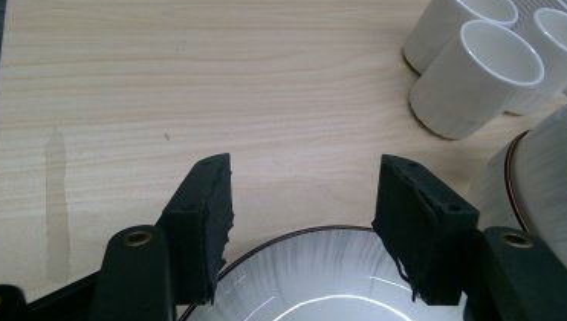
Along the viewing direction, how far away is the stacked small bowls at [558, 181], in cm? 14.4 cm
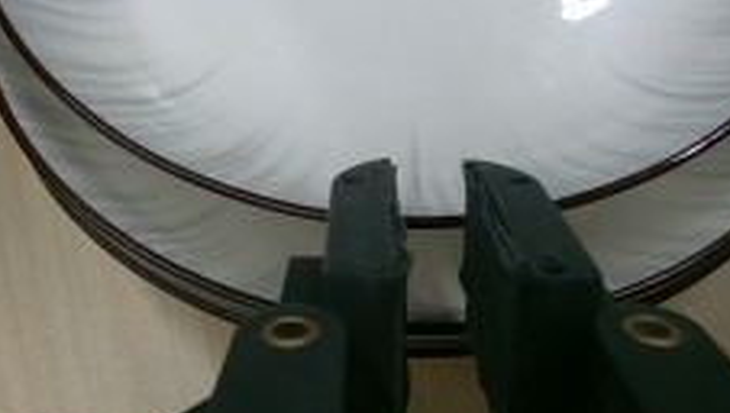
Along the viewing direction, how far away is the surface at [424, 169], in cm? 14.9 cm
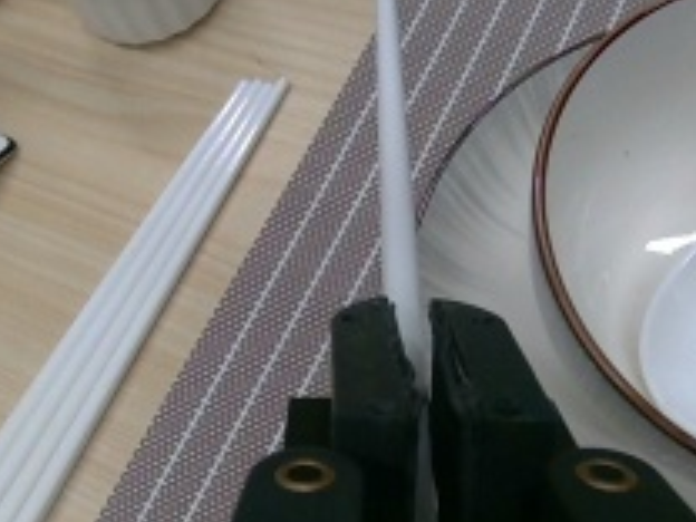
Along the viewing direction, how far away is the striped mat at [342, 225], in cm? 23.4 cm
